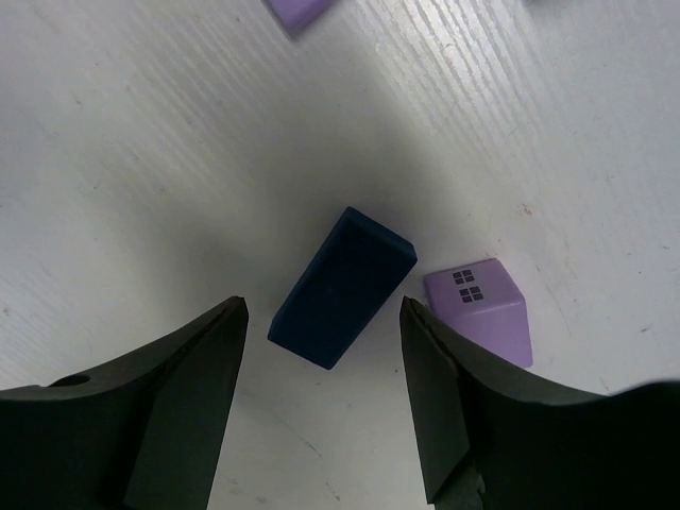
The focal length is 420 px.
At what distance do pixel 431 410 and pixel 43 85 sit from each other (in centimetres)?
15.7

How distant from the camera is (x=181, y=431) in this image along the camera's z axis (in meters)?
0.09

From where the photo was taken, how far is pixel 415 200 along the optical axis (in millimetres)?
149

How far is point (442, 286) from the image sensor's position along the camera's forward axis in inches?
5.97

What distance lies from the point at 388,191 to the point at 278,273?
0.05m

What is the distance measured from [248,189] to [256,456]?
0.464 ft

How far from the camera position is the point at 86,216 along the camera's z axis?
6.13 inches

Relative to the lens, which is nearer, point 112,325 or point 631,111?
point 631,111

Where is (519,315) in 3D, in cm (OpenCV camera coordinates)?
(5.8, 1.7, 13.5)

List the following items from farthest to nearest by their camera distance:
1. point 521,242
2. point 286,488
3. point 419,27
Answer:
point 286,488 → point 521,242 → point 419,27

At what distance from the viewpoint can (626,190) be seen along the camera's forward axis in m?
0.14

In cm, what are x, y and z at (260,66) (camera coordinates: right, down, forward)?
(-2.5, -6.2, 13.1)

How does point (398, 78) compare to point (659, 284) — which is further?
point (659, 284)

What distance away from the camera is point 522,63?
12.8 cm

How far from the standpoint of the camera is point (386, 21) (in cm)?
12.5

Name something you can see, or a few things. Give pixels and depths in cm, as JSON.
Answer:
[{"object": "dk blue block", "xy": [342, 287], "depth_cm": 15.1}, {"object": "purple windowed cube", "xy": [478, 308], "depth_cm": 13.5}]

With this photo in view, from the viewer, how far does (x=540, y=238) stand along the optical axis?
0.15m

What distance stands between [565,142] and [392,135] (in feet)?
0.19
